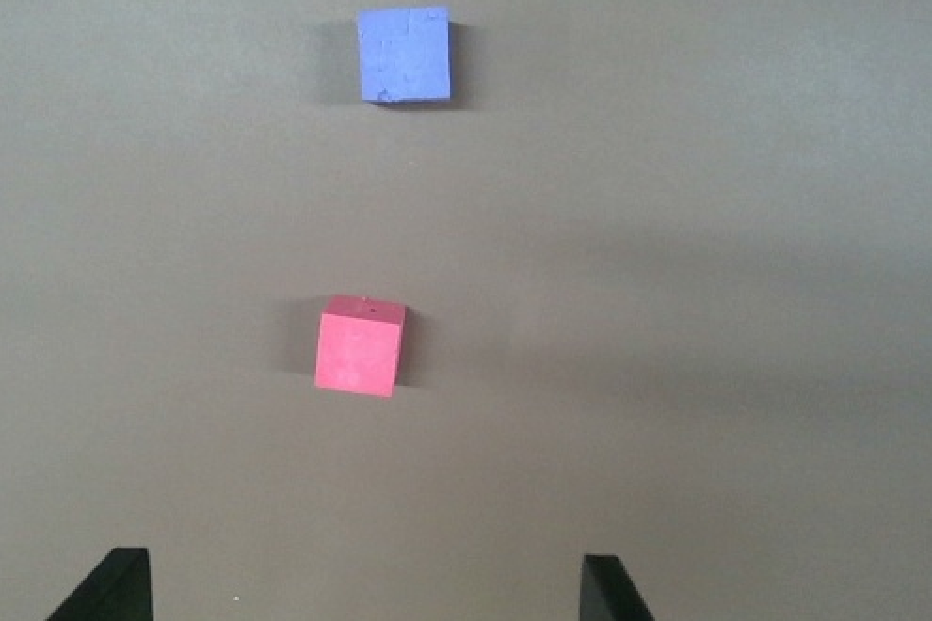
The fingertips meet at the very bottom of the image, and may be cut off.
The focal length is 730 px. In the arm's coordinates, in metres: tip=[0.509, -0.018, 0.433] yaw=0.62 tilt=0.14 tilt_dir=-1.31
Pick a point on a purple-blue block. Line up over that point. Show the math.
Purple-blue block: at (403, 40)
Where the gripper would land: (426, 279)
Offset right in the picture ≈ -0.011 m
Offset up in the picture ≈ 0.175 m
Picture right, in the arm's axes = (cos(yaw), sin(yaw)) = (cos(0.62), sin(0.62)) = (0.814, 0.581)
Picture up, in the arm's axes = (-sin(yaw), cos(yaw)) = (-0.581, 0.814)
Move = offset right · picture right + offset up · picture up = -0.011 · (0.814, 0.581) + 0.175 · (-0.581, 0.814) = (-0.111, 0.136) m
Goal = tip + move = (0.509, -0.018) + (-0.111, 0.136) = (0.398, 0.118) m
Length of the move = √((-0.111)² + 0.136²) = 0.176 m
Lined up before moving (within 0.02 m)? 0.176 ≥ 0.02, so no
